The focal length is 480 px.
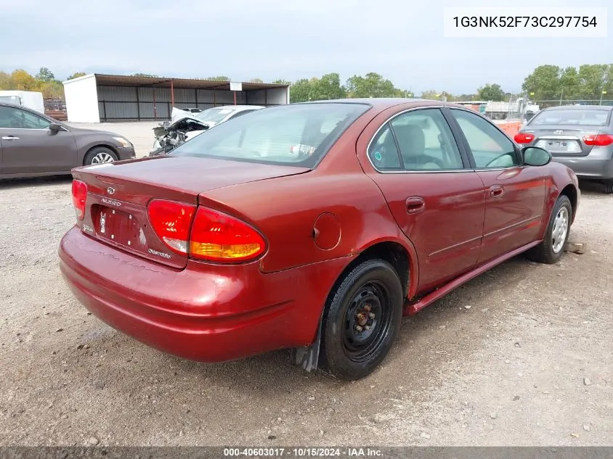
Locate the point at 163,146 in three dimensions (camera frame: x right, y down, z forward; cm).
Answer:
(-299, -174, 1012)

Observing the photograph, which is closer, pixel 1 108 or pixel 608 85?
pixel 1 108

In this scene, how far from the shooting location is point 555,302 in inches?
147

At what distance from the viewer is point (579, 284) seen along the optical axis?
4131mm

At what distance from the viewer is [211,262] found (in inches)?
79.3

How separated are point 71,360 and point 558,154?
8.02 meters

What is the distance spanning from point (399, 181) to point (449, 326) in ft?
3.99

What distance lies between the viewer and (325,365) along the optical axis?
99.0 inches

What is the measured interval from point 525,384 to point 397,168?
1388 mm

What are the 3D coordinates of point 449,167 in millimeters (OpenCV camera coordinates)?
(938, -411, 3173)

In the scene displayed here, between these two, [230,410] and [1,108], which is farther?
[1,108]

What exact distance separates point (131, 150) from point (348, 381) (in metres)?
8.07

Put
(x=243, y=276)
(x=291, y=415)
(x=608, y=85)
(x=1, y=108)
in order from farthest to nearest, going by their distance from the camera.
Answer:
(x=608, y=85) > (x=1, y=108) > (x=291, y=415) > (x=243, y=276)

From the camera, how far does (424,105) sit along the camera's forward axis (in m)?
3.24

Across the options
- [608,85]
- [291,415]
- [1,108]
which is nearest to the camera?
[291,415]

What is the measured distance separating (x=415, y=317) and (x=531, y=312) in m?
0.88

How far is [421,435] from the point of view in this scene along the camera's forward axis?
2236 mm

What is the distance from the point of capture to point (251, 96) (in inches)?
2067

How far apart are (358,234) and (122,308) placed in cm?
116

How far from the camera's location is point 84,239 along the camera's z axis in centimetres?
261

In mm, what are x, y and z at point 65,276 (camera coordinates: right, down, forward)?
(-1335, 261, 2669)

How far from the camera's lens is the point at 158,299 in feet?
6.69

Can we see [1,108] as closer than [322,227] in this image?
No
